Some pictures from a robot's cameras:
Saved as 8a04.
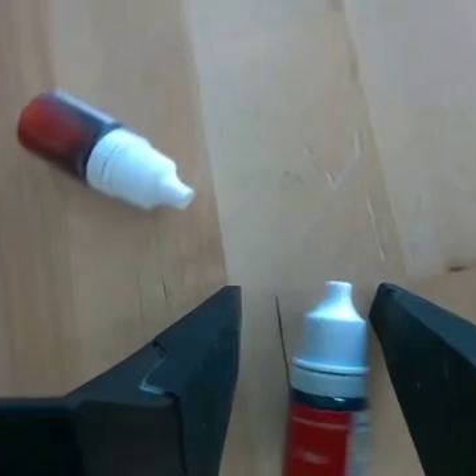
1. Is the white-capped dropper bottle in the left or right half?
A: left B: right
B: right
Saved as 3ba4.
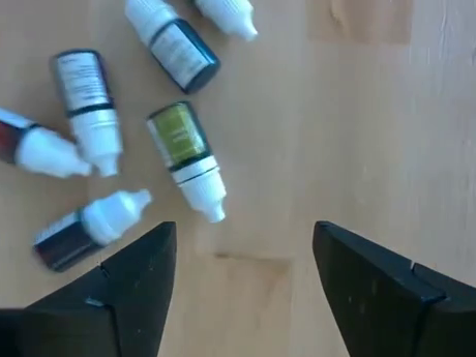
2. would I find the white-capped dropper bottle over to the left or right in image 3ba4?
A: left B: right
A: left
